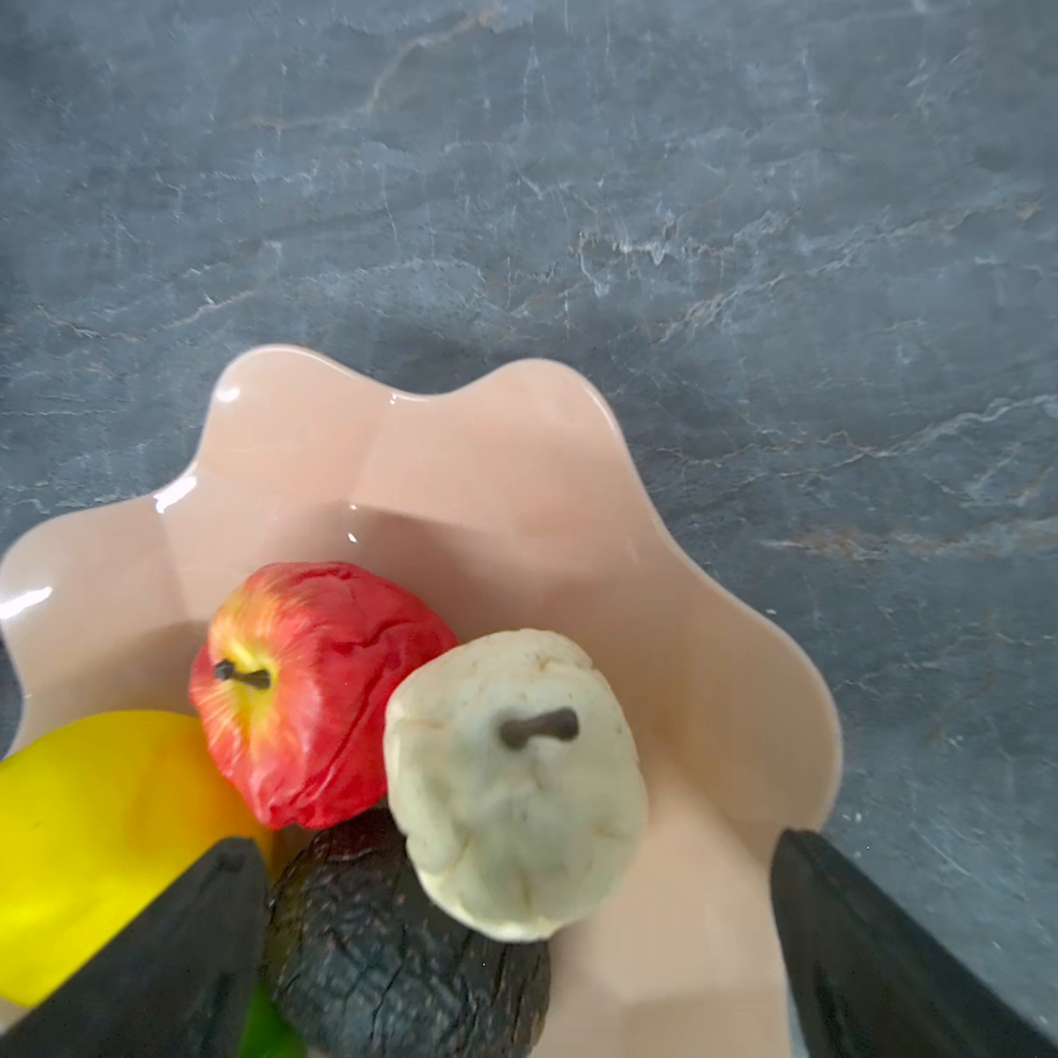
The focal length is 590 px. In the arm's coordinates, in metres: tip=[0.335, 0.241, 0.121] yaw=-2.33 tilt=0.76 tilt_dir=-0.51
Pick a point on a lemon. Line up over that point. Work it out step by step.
Lemon: at (55, 851)
Going straight down, the gripper lands at: (540, 826)
Error right in the picture ≈ -0.119 m
Error up in the picture ≈ -0.010 m
Picture right, in the arm's axes = (cos(yaw), sin(yaw)) = (cos(-2.33), sin(-2.33)) = (-0.688, -0.725)
Picture up, in the arm's axes = (-sin(yaw), cos(yaw)) = (0.725, -0.688)
Move = error right × picture right + error up × picture up = -0.119 × (-0.688, -0.725) + (-0.010) × (0.725, -0.688) = (0.075, 0.093) m
Goal = tip + move = (0.335, 0.241) + (0.075, 0.093) = (0.410, 0.334) m
Length of the move = √(0.075² + 0.093²) = 0.119 m
Lined up before the move (within 0.02 m)? 0.119 ≥ 0.02, so no
